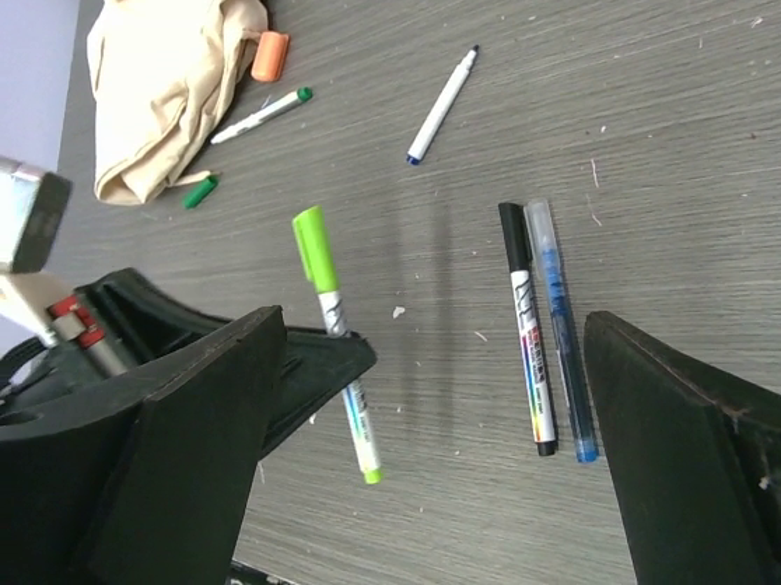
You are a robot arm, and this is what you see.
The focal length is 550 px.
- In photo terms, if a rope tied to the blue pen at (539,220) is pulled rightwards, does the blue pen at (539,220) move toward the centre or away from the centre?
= away from the centre
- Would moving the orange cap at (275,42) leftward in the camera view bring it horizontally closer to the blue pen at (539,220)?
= no
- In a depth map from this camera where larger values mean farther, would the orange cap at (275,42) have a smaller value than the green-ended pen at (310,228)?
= no
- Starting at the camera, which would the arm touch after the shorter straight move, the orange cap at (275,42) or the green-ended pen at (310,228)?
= the green-ended pen
